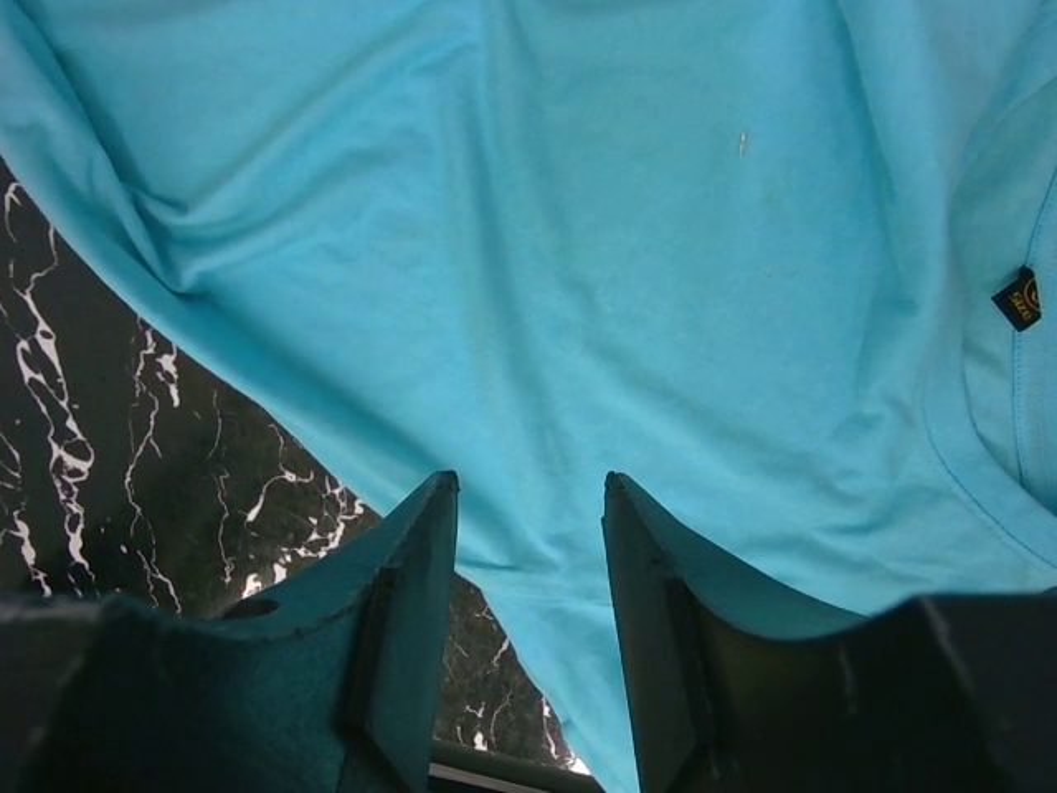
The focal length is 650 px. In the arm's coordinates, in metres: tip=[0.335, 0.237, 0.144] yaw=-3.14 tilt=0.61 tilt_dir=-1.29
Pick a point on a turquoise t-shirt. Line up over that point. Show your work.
Turquoise t-shirt: at (530, 246)
Going straight down, the gripper lands at: (589, 363)
Gap right in the image ~ -0.024 m
Gap up in the image ~ 0.047 m
Image right, in the arm's axes = (cos(yaw), sin(yaw)) = (cos(-3.14), sin(-3.14)) = (-1.000, -0.002)
Image up, in the arm's axes = (-sin(yaw), cos(yaw)) = (0.002, -1.000)
Move = gap right * image right + gap up * image up = -0.024 * (-1.000, -0.002) + 0.047 * (0.002, -1.000) = (0.024, -0.047) m
Target = tip + move = (0.335, 0.237) + (0.024, -0.047) = (0.359, 0.190) m
Distance to move = sqrt(0.024**2 + (-0.047)**2) = 0.053 m
Lined up before moving (within 0.02 m)? 0.053 >= 0.02, so no
